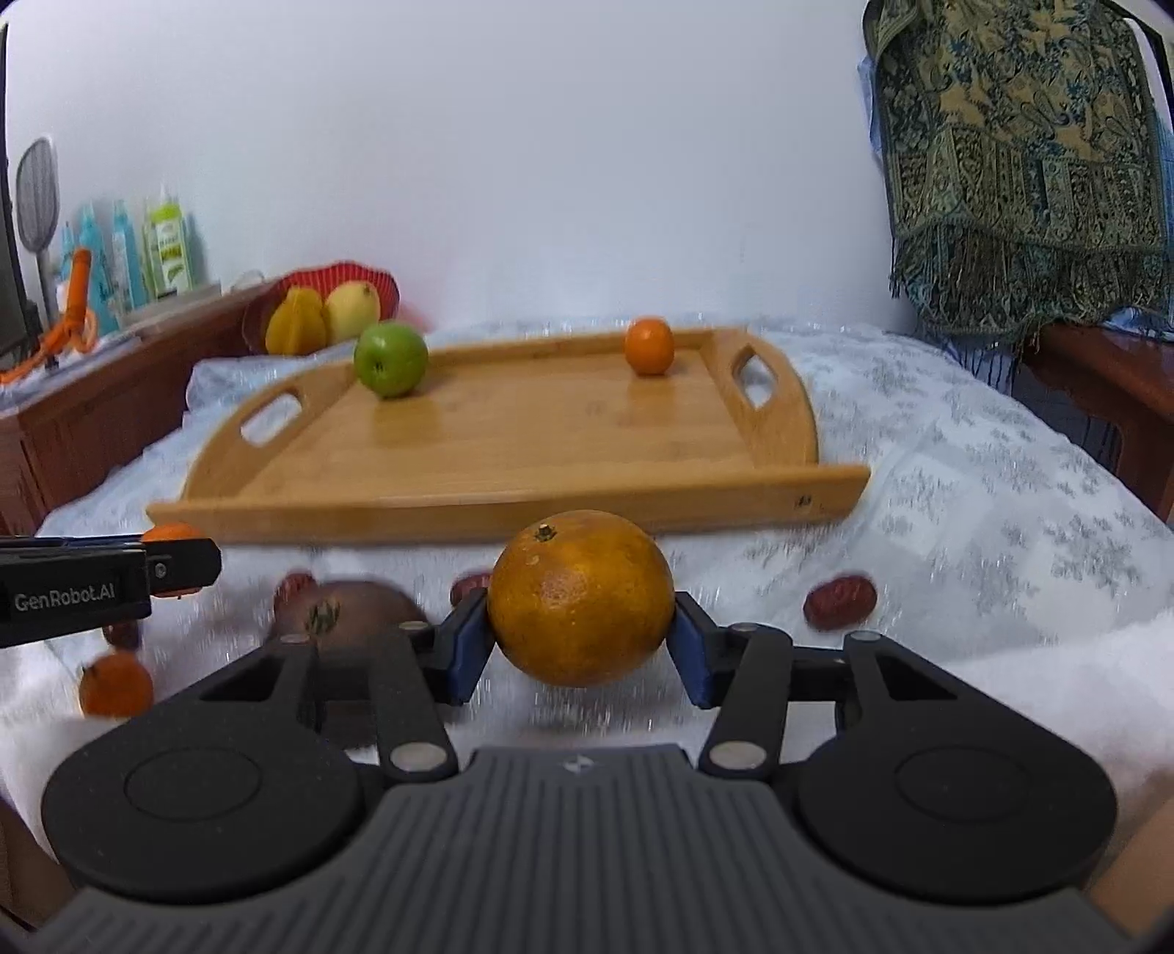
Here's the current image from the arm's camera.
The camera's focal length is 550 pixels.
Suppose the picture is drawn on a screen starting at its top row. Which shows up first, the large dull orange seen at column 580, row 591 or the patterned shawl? The patterned shawl.
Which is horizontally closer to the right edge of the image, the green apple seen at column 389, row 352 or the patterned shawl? The patterned shawl.
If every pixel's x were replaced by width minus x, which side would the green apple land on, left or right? Right.
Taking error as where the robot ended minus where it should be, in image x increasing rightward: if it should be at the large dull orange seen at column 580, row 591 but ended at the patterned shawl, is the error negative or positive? Positive.
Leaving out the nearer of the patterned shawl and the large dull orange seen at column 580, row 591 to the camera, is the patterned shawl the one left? Yes.
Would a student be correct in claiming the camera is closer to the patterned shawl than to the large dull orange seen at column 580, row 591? No.
